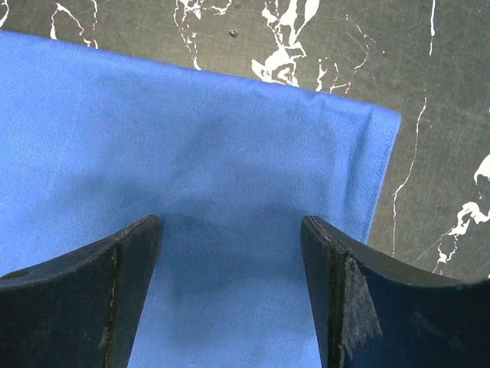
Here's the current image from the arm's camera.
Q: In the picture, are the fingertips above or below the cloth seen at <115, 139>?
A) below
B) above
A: A)
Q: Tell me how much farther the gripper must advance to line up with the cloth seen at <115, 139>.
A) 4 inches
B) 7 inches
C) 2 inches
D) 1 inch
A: D)
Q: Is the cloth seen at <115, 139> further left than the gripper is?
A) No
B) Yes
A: B)
